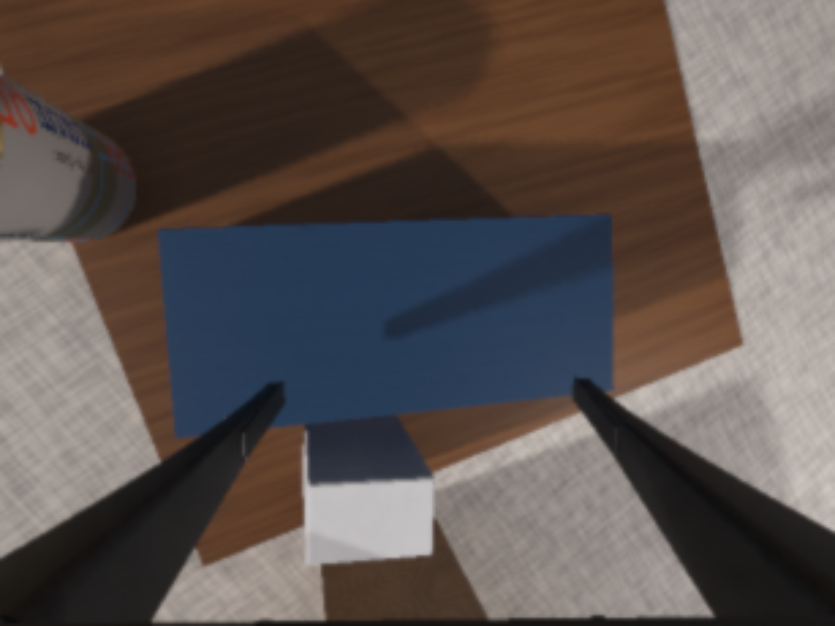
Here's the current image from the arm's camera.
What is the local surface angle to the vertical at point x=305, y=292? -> 90°.
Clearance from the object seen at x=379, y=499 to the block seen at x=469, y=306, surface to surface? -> 0.024m.
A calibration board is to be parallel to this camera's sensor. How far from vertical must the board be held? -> 76°.
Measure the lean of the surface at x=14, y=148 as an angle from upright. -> 0°.
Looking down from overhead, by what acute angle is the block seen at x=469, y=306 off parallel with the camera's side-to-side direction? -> 3°.
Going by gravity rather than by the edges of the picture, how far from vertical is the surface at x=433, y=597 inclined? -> 0°.
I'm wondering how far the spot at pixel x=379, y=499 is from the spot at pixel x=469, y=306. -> 0.082m.
